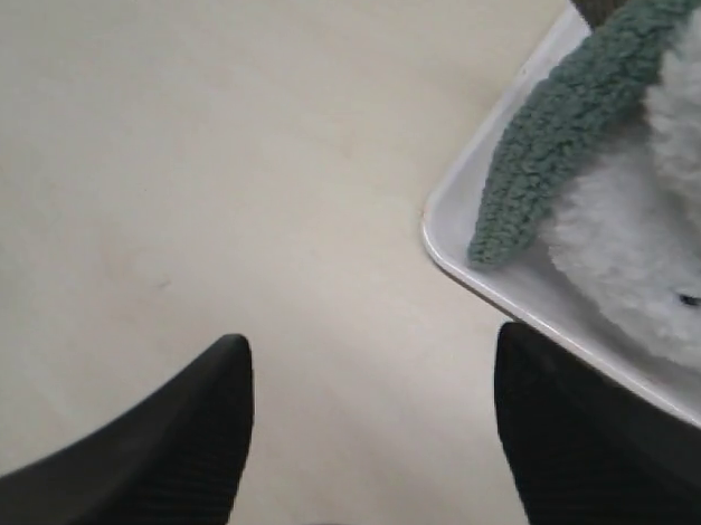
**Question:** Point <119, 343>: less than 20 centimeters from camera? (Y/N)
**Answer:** N.

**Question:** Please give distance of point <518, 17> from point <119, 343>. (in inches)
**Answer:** 12.7 inches.

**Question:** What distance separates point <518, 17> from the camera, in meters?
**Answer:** 0.347 meters.

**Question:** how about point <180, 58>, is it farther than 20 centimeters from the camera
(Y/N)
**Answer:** Y.

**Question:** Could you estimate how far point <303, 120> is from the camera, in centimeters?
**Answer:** 36.3 centimeters.

